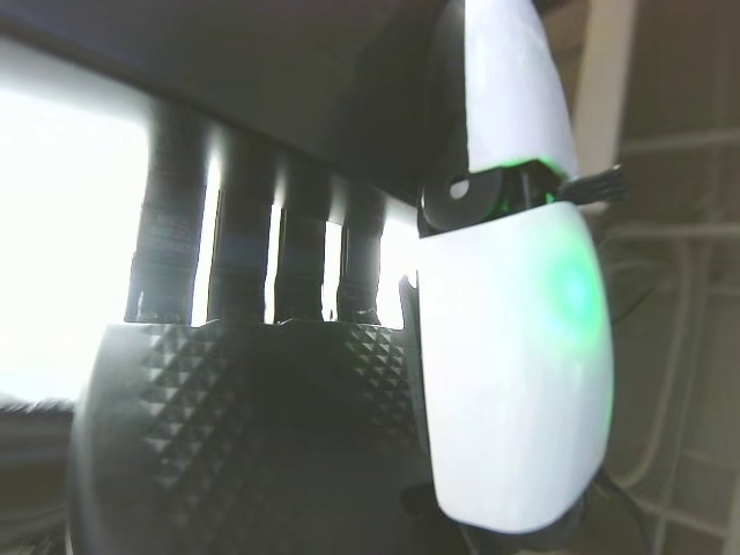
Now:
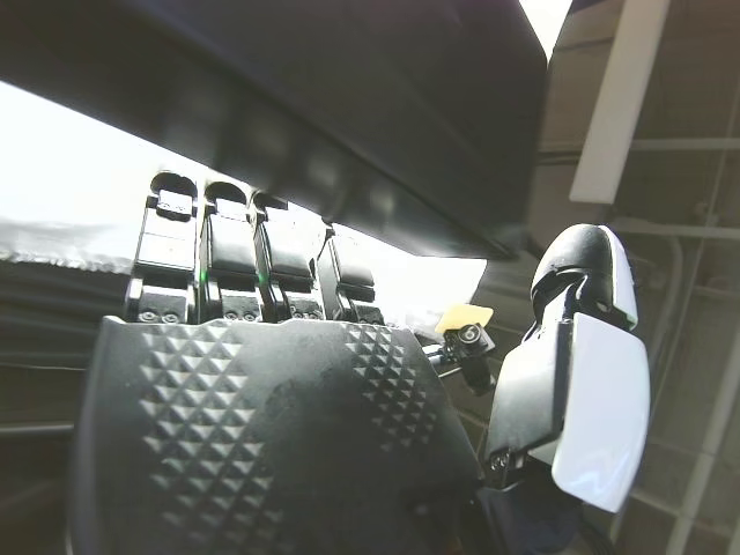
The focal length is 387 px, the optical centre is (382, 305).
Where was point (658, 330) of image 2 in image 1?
[675, 335]
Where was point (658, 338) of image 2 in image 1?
[676, 343]
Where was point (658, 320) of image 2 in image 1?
[673, 325]
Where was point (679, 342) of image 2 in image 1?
[699, 347]
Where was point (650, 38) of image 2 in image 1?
[625, 35]
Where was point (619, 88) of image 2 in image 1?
[599, 89]
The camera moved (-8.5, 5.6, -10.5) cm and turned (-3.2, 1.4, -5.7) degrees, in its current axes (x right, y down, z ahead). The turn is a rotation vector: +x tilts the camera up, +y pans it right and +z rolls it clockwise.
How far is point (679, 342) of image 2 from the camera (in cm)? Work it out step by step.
Same point in image 1: (699, 347)
Lens distortion: too large to triangulate
Depth ≈ 198.8 cm
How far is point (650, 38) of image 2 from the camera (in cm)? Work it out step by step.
Same point in image 1: (625, 35)
Lens distortion: too large to triangulate
Depth ≈ 184.0 cm
